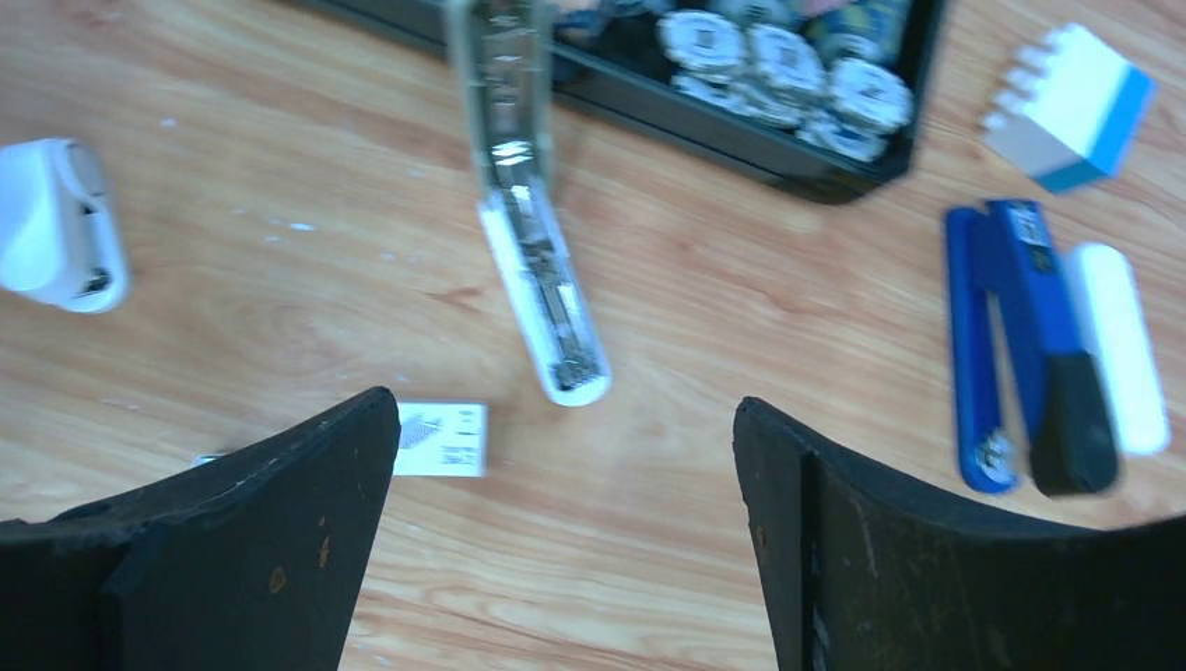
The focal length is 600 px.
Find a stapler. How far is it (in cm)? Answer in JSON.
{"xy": [1044, 306], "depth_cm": 27.8}
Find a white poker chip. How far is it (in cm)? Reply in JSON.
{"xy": [702, 41], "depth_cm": 26.7}
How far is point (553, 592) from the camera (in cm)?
26.9
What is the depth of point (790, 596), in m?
0.105
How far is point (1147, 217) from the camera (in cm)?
35.2
